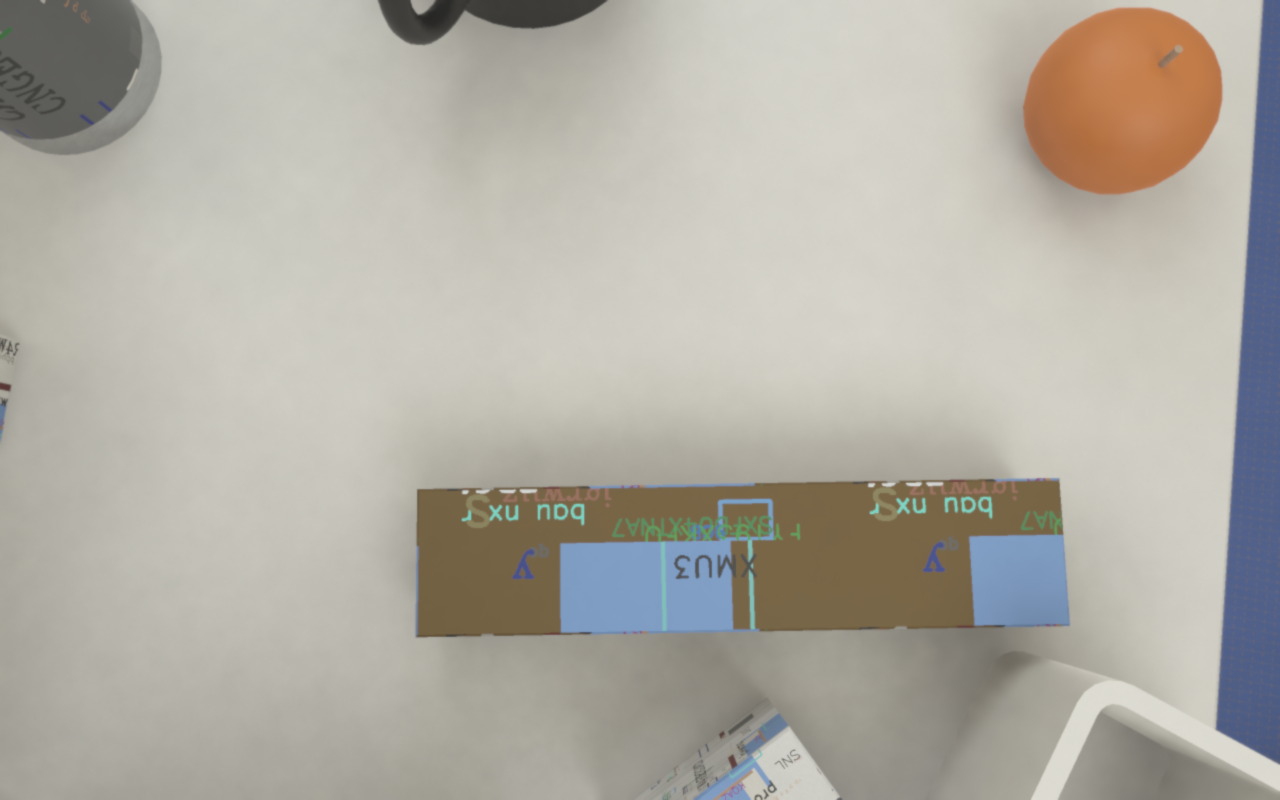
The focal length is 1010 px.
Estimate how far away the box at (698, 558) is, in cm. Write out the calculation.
Real size ≈ 20.3 cm
Edges: (416, 563), (1064, 552)
Size in the image = √((1064 - 416)² + (563 - 552)²) = 648 px
Distance from the camera = focal length · real size / size in the image = 1010 · 20.3 / 648 = 31.6 cm
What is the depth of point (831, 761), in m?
0.343
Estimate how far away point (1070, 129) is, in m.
0.330
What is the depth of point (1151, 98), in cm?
31.6
